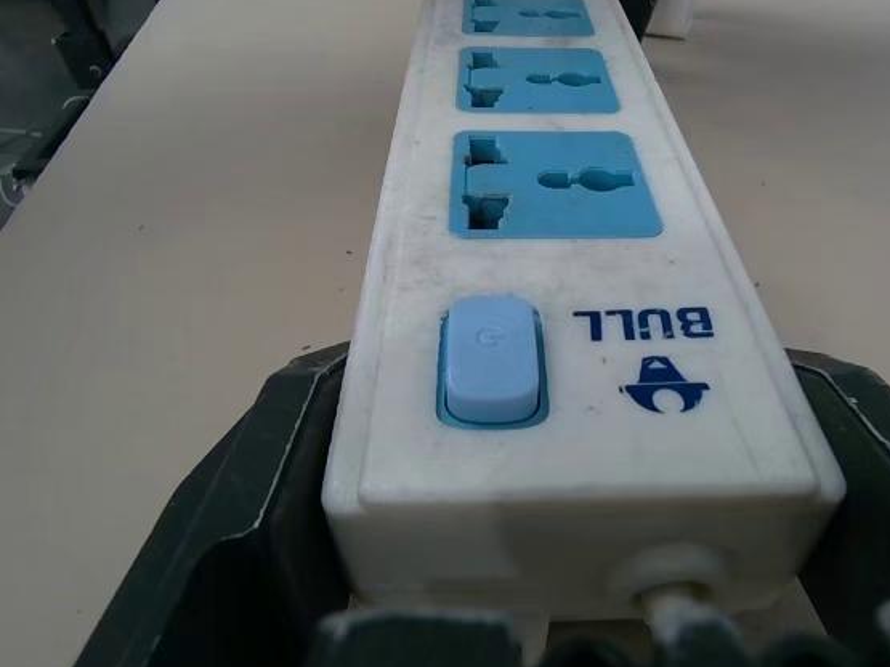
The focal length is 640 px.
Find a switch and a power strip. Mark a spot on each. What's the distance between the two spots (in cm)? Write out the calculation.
Switch: at (489, 366), depth ≈ 6.8 cm
Power strip: at (574, 425), depth ≈ 6.6 cm
Offset in the image plane ≈ 1.1 cm
Depth offset = 6.8 − 6.6 = 0.2 cm
Distance = √(offset in the image plane² + depth offset²) = √(1.1² + 0.2²) = 1.1 cm
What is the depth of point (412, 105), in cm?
12.1
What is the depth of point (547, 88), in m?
0.127
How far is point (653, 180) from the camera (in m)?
0.102
